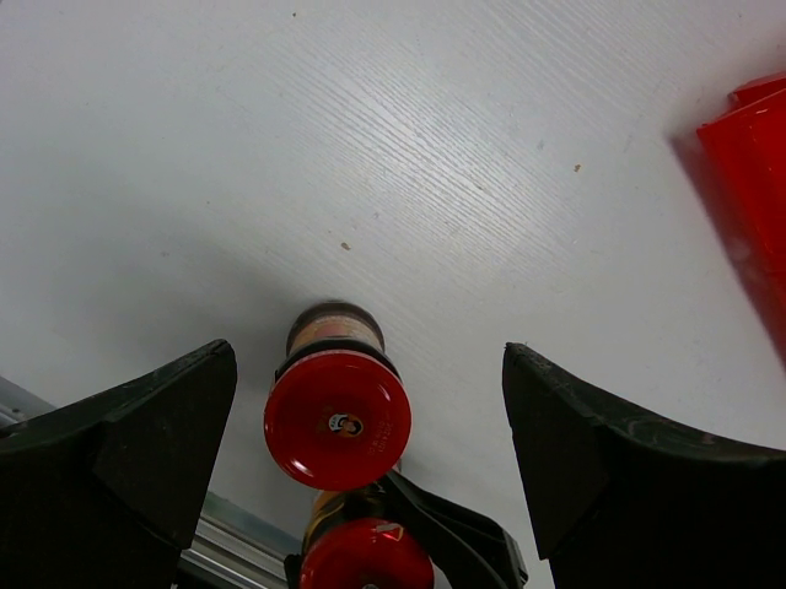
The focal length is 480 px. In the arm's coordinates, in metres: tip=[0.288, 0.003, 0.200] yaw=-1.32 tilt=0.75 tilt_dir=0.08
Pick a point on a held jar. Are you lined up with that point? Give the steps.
Held jar: at (365, 558)
Where the gripper would land if lowered straight down: (336, 282)
Error right in the image ≈ 0.004 m
Error up in the image ≈ -0.116 m
Image right, in the arm's axes = (cos(yaw), sin(yaw)) = (cos(-1.32), sin(-1.32)) = (0.248, -0.969)
Image up, in the arm's axes = (-sin(yaw), cos(yaw)) = (0.969, 0.248)
Move = error right * image right + error up * image up = 0.004 * (0.248, -0.969) + (-0.116) * (0.969, 0.248) = (-0.111, -0.033) m
Goal = tip + move = (0.288, 0.003) + (-0.111, -0.033) = (0.177, -0.030) m
Distance to move = sqrt((-0.111)^2 + (-0.033)^2) = 0.116 m
Lined up (within 0.02 m)? 0.116 >= 0.02, so no
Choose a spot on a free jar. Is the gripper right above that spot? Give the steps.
Free jar: at (338, 417)
Where the gripper would land if lowered straight down: (336, 282)
Error right in the image ≈ -0.007 m
Error up in the image ≈ -0.046 m
Image right, in the arm's axes = (cos(yaw), sin(yaw)) = (cos(-1.32), sin(-1.32)) = (0.248, -0.969)
Image up, in the arm's axes = (-sin(yaw), cos(yaw)) = (0.969, 0.248)
Move = error right * image right + error up * image up = -0.007 * (0.248, -0.969) + (-0.046) * (0.969, 0.248) = (-0.046, -0.005) m
Goal = tip + move = (0.288, 0.003) + (-0.046, -0.005) = (0.242, -0.002) m
Distance to move = sqrt((-0.046)^2 + (-0.005)^2) = 0.046 m
Lined up (within 0.02 m)? 0.046 >= 0.02, so no
